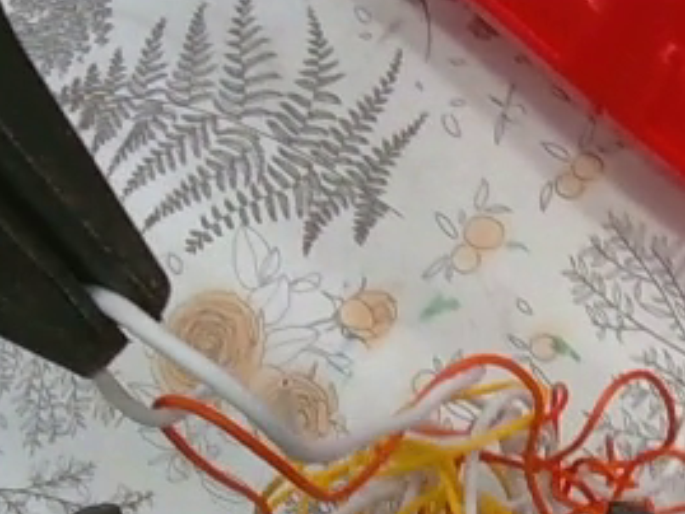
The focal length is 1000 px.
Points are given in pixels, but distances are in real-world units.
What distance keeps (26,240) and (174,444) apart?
22.1 centimetres

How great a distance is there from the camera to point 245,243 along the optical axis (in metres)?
0.346

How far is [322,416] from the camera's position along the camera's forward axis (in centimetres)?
30.8

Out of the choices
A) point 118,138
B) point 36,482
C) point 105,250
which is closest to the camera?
point 105,250

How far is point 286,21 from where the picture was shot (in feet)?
1.239

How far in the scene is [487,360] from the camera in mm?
294

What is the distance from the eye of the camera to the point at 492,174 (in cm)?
32.0

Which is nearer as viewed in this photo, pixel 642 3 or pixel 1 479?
pixel 642 3

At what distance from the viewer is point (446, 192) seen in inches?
12.73

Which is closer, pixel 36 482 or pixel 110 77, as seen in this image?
pixel 36 482

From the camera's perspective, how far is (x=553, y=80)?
29.6 cm

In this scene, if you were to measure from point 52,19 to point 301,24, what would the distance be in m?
0.117

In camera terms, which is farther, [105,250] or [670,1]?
[670,1]

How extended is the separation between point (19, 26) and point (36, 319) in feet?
1.146

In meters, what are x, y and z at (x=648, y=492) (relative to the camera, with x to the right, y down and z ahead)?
(0.083, 0.063, 0.262)

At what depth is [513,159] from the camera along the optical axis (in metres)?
0.319

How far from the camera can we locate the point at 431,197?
32.5cm

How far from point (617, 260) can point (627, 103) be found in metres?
0.047

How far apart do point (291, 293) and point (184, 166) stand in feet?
0.233

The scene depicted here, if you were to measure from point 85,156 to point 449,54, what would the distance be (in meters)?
0.247

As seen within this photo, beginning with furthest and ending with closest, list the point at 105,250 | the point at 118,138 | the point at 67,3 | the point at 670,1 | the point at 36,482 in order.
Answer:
the point at 67,3 → the point at 118,138 → the point at 36,482 → the point at 670,1 → the point at 105,250

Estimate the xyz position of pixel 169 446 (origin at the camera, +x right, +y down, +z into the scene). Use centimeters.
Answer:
(-5.7, 6.2, 32.6)

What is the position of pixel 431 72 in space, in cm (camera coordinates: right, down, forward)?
(3.0, -6.0, 34.4)
